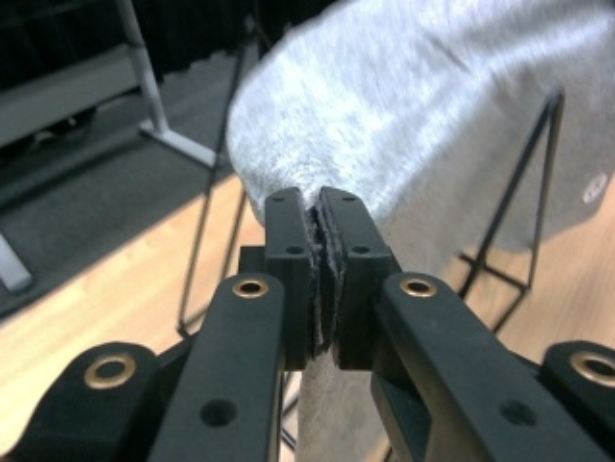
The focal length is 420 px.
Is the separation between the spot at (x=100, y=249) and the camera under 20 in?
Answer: no
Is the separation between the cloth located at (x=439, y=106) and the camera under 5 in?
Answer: no
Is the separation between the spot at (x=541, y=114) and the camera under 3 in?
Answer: no
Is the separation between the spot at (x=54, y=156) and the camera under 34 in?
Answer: no
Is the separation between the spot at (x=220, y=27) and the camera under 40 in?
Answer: no
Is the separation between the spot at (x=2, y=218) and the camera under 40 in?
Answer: no
